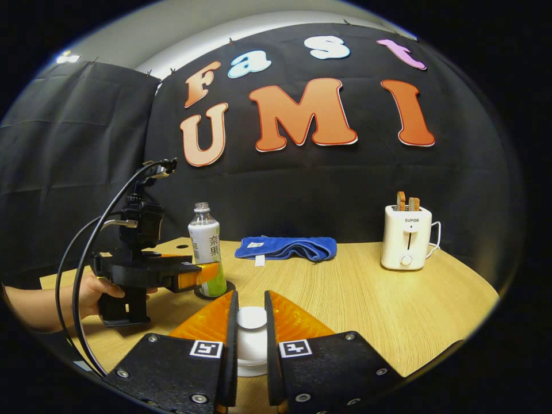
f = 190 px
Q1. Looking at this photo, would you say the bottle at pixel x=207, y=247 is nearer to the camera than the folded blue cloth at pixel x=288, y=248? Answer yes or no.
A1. yes

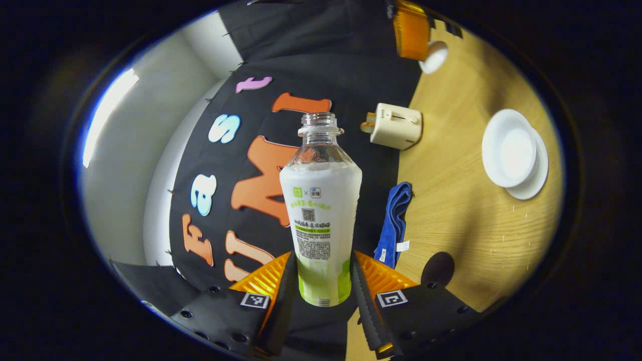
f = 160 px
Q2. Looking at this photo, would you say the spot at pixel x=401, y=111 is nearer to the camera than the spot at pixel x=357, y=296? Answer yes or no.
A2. no

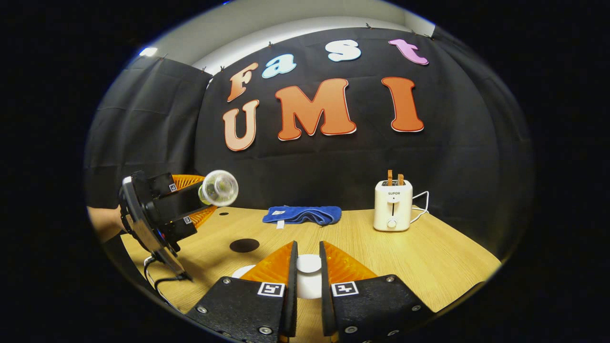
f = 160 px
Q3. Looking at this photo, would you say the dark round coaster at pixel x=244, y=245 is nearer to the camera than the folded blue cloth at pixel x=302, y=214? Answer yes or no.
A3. yes

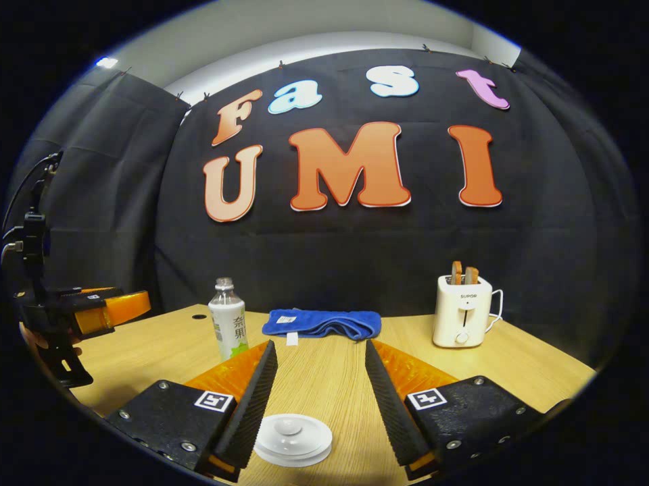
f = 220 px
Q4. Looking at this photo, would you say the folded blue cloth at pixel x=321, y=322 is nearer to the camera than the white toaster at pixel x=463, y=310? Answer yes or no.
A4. no

